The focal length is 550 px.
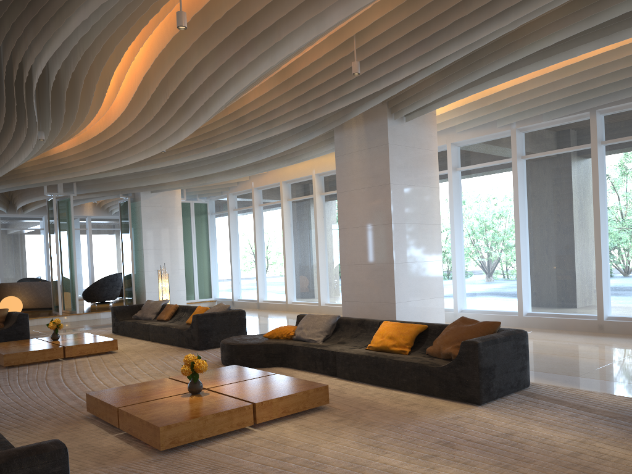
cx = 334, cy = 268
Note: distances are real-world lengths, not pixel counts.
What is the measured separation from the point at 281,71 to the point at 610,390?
5.81 m

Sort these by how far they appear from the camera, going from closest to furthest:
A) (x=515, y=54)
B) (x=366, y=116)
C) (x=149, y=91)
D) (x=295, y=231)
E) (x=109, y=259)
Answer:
1. (x=515, y=54)
2. (x=149, y=91)
3. (x=366, y=116)
4. (x=295, y=231)
5. (x=109, y=259)

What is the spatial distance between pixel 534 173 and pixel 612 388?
5.24 meters

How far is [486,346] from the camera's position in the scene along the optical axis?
4857 mm

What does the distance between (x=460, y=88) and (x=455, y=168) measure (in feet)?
10.6

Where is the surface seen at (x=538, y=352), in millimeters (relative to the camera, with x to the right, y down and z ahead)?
(2698, 1115, 7255)

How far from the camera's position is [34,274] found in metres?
20.7

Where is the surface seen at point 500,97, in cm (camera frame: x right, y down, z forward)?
(271, -280, 898)

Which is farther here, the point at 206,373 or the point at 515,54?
the point at 515,54

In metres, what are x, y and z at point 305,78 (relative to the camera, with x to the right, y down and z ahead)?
(-0.41, -2.62, 7.52)

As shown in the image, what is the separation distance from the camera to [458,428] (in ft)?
13.9

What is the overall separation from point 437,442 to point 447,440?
7 centimetres

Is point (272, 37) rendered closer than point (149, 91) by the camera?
Yes

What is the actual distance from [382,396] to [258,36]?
13.0ft

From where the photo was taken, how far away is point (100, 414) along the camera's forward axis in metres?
4.82

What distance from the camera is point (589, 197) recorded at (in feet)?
29.2

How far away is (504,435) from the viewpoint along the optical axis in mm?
4027

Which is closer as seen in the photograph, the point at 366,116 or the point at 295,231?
the point at 366,116

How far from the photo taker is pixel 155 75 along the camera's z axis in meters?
7.55

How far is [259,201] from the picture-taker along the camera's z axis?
15.9 meters

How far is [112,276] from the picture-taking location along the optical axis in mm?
18390

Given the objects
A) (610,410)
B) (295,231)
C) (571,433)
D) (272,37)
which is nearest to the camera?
(571,433)

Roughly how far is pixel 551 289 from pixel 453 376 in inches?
207
